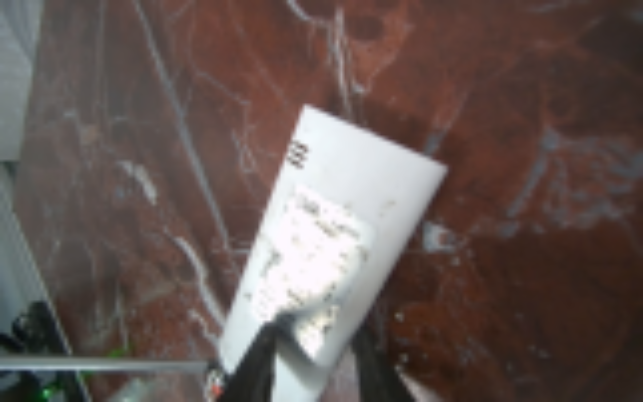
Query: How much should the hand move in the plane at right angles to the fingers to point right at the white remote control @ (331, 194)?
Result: 0.3 inches right and 2.1 inches up, roughly.
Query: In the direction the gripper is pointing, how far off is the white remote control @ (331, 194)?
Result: 0.4 inches from the fingertips.
